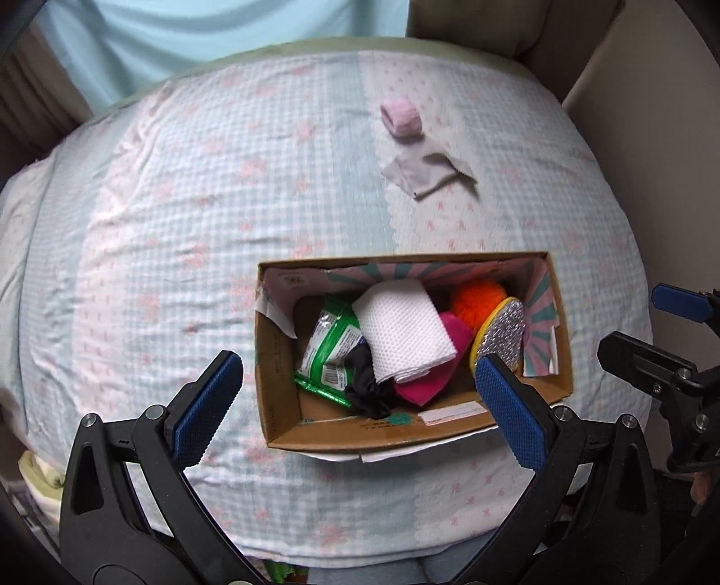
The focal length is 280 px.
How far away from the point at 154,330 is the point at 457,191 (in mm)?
501

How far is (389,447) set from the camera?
0.207 meters

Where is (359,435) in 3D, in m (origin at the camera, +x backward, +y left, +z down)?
(-0.224, 0.000, 0.146)

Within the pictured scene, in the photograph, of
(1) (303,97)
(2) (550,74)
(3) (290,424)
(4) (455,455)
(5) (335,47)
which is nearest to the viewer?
(3) (290,424)

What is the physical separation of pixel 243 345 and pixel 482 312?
286 mm

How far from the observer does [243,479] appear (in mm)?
265

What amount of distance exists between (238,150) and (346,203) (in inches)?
8.47

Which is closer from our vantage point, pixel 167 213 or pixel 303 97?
pixel 167 213

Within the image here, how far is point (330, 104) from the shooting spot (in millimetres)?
436

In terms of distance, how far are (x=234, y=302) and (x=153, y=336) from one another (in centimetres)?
14.9

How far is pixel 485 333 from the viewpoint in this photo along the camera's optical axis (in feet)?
0.864

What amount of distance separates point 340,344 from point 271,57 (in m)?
0.649

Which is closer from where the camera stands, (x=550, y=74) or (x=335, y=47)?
(x=335, y=47)

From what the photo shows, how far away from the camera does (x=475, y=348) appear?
268 millimetres

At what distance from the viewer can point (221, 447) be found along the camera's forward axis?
27.7 centimetres

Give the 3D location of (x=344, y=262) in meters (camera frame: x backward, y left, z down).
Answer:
(-0.259, 0.014, -0.013)

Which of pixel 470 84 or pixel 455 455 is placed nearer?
pixel 455 455

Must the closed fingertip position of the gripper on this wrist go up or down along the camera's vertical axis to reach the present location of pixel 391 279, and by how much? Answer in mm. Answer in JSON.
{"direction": "up", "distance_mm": 31}

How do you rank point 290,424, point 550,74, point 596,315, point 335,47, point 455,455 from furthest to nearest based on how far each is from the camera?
point 550,74
point 335,47
point 596,315
point 455,455
point 290,424

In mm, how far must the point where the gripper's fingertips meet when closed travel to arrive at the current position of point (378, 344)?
139

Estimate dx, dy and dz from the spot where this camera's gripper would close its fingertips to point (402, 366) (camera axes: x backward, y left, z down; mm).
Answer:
(-113, -39, 48)

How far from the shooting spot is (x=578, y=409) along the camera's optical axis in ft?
0.963

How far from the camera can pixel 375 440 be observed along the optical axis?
21.2 cm

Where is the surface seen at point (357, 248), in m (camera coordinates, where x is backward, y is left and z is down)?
(-0.365, 0.003, -0.036)

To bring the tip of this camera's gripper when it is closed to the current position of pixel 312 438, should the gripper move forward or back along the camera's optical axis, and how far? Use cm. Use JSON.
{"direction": "forward", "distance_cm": 9.2}

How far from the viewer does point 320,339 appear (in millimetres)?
290

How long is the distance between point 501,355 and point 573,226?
30.6 centimetres
